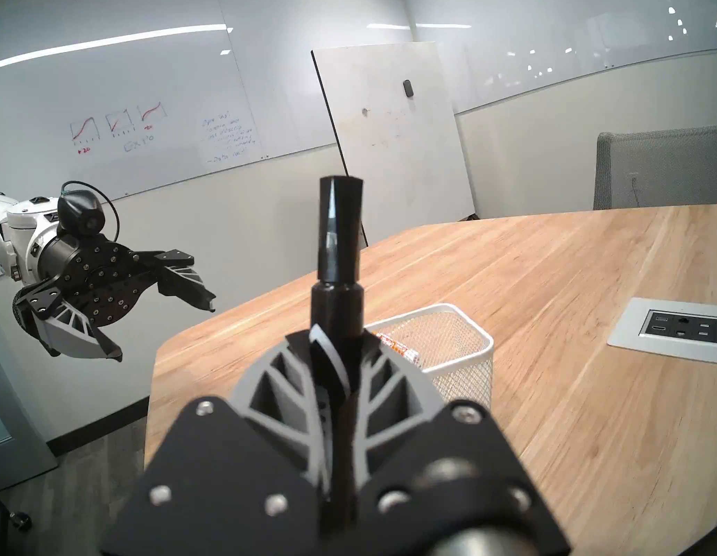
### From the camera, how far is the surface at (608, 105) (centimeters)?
193.9

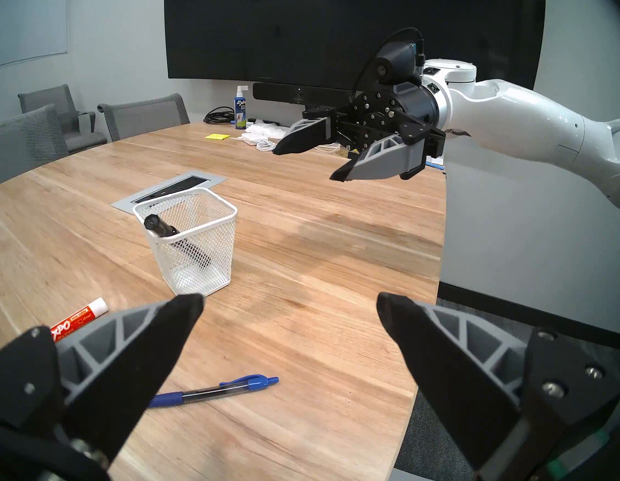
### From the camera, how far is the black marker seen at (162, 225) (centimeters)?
22.8

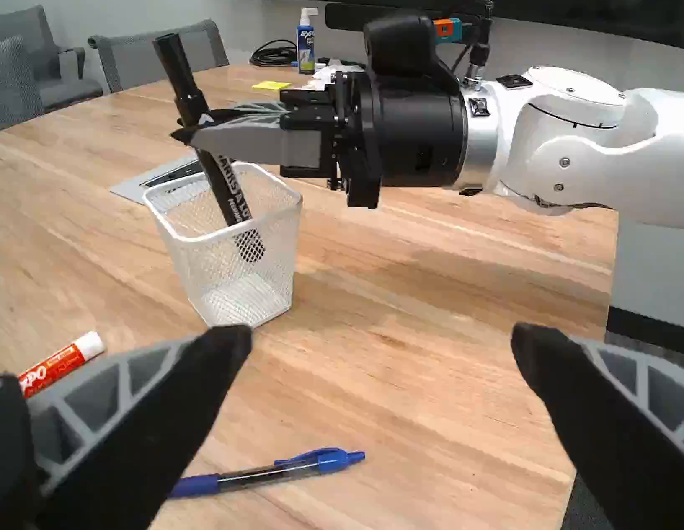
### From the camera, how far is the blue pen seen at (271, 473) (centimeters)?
24.6

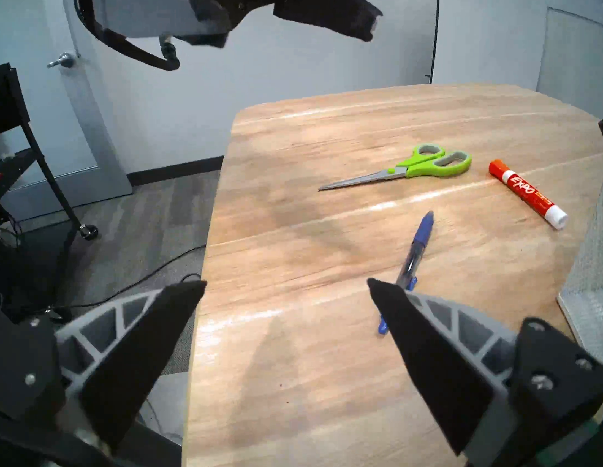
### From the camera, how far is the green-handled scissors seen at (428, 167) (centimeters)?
31.4

